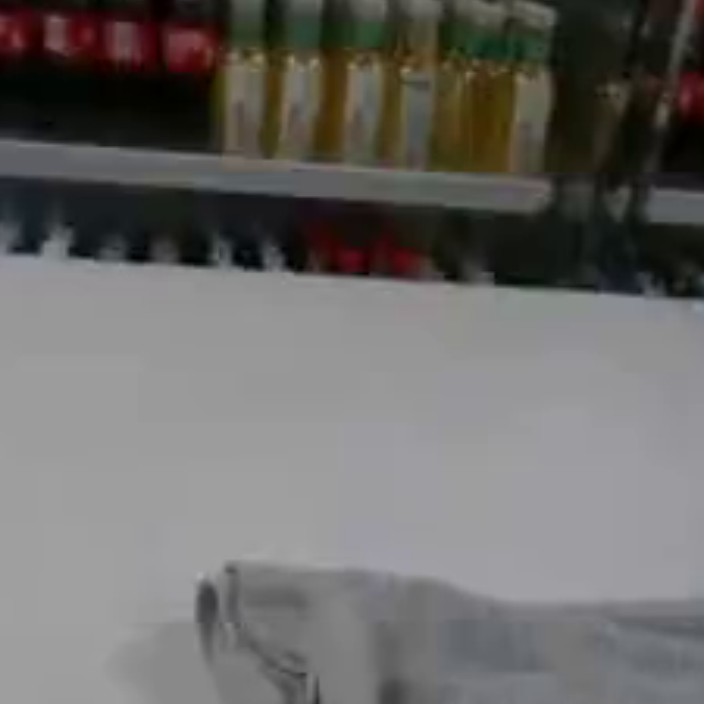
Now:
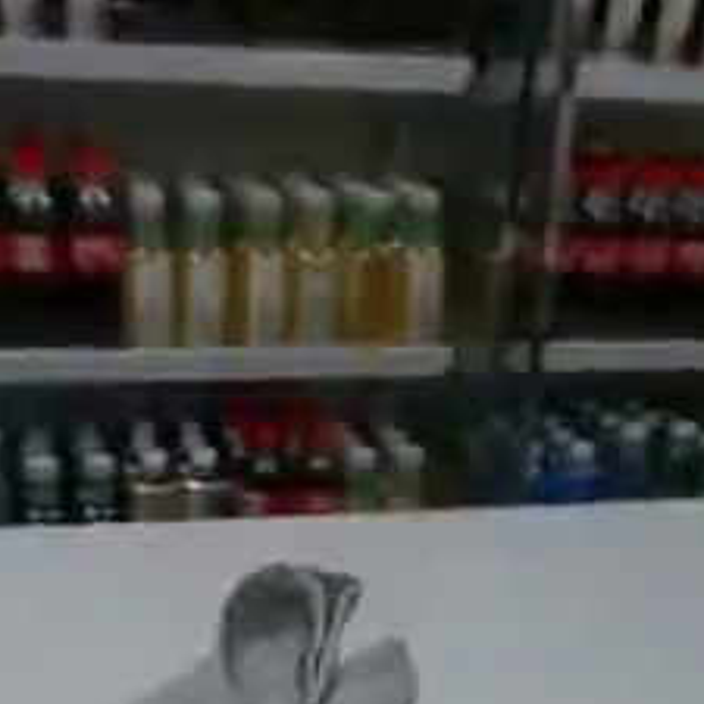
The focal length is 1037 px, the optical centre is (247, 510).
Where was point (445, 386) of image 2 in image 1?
[540, 226]
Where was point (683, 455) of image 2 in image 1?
out of view
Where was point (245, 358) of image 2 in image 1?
[336, 175]
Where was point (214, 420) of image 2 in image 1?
[296, 244]
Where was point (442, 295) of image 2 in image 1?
[547, 127]
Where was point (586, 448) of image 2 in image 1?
hidden
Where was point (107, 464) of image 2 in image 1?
hidden
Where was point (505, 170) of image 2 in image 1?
out of view
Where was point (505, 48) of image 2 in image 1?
out of view
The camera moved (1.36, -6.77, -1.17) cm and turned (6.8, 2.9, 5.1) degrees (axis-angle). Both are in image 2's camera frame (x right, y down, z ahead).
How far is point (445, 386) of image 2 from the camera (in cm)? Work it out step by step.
In image 1: (540, 226)
Lens distortion: small
Without the rotation = (540, 226) rotated by (-6.8, -2.9, -5.1) degrees = (457, 336)
Shift in y = 336 - 386 = -50 px
Pixels from centre = 336 - 510 = -174 px
Depth = (focal length × move down - pixels from centre × move ahead) / shift = (1037 × (-6.77) - (-174) × (-1.17)) / (-50) = (-7020.49 - 203.58) / (-50) = -7224.07 / (-50) = 144.5 cm
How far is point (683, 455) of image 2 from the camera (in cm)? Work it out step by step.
In image 1: out of view, so can't triangulate
Depth ≈ 151.1 cm
